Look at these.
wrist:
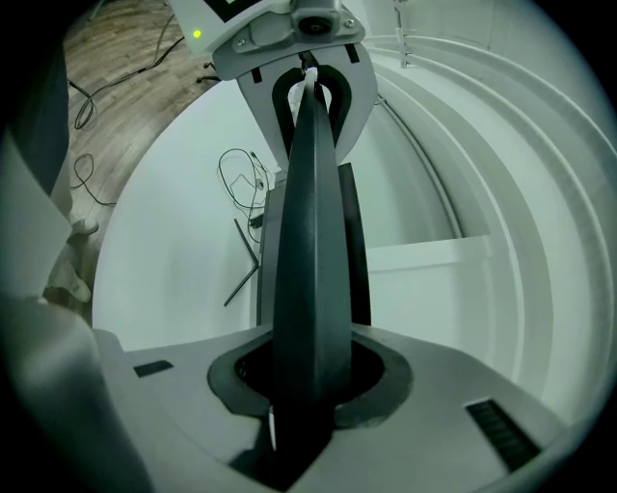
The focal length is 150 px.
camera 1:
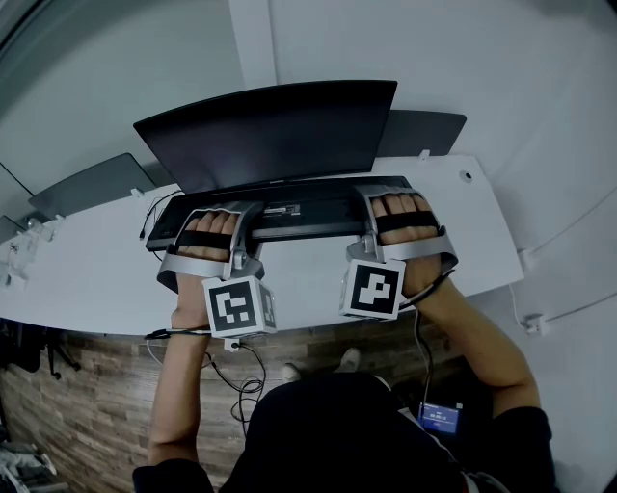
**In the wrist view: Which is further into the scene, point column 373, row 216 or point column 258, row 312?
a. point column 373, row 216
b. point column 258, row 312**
a.

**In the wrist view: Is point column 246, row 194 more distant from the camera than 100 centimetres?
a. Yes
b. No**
b.

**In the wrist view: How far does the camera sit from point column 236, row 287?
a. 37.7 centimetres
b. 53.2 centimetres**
b.

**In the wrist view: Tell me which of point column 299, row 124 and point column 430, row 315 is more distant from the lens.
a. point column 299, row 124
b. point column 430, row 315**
b.

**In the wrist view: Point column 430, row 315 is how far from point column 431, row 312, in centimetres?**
1.2 centimetres

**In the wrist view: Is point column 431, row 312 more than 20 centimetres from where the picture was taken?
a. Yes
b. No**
a.

